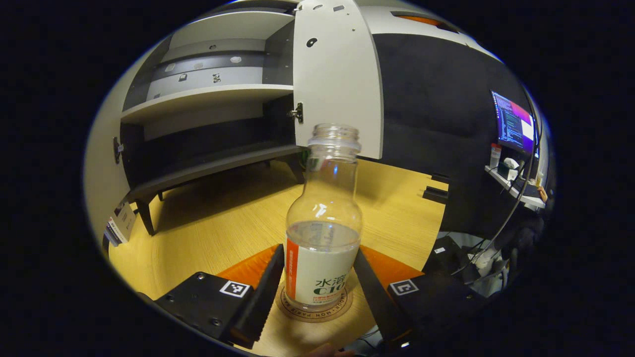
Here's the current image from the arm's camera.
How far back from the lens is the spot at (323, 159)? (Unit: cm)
10.6cm
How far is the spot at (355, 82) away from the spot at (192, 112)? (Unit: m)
0.518m
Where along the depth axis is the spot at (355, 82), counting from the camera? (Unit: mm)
239mm
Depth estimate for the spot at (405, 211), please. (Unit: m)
0.312m
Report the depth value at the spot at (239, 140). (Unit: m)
0.558m
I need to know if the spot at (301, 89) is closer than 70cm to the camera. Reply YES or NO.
YES
